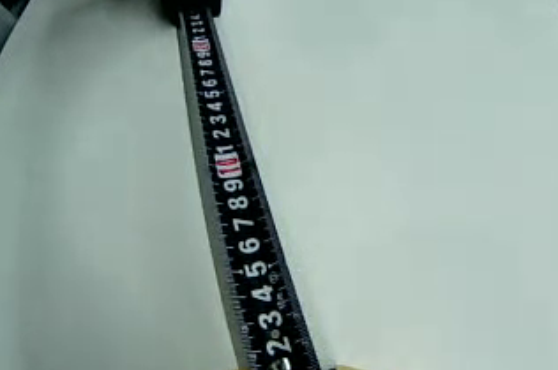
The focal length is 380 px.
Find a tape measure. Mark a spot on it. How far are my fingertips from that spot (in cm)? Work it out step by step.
Where the fingertips would meet: pixel (293, 366), depth ≈ 12.5 cm
Tape measure: pixel (258, 293), depth ≈ 12.9 cm
Ahead = object depth − fingertip depth = 12.9 − 12.5 = 0.4 cm
Right of the fingertips ≈ -1.2 cm
Down from the fingertips ≈ -2.7 cm
Total distance = √(ahead² + right² + down²) = √(0.4² + (-1.2)² + (-2.7)²) = 3.0 cm
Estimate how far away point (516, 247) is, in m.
0.149
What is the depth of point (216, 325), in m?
0.138
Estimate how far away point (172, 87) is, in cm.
21.2
